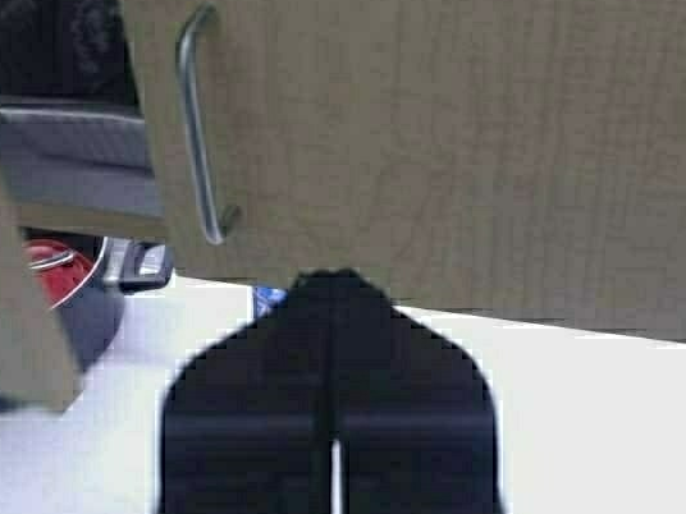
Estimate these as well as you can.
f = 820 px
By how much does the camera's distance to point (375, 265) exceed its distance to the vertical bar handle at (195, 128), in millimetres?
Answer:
55 mm
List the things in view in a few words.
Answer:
Cabinet door, metal handle, black gripper, dark rounded container, red item, blue and white item, white surface.
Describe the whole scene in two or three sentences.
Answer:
A dark gripper reaches up from the bottom of the view toward a wood-grain cabinet door with a curved metal bar handle. The door stands open at the left, where a red item, a dark rounded container and some grey and black items can be seen. Below the door is a plain white surface, with a small blue and white item partly hidden behind the gripper.
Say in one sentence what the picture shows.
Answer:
The picture shows a black gripper in front of an open wood-grain cabinet door with a metal handle, above a white surface.
